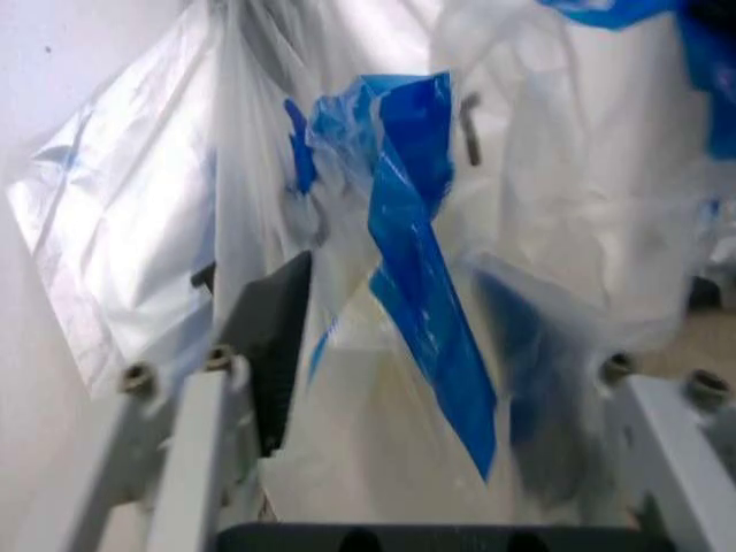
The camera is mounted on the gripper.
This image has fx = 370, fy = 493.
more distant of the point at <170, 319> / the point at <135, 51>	point at <135, 51>
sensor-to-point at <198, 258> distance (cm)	20.8
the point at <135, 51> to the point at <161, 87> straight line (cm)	5.1
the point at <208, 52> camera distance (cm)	21.6
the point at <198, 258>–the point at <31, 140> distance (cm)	11.7
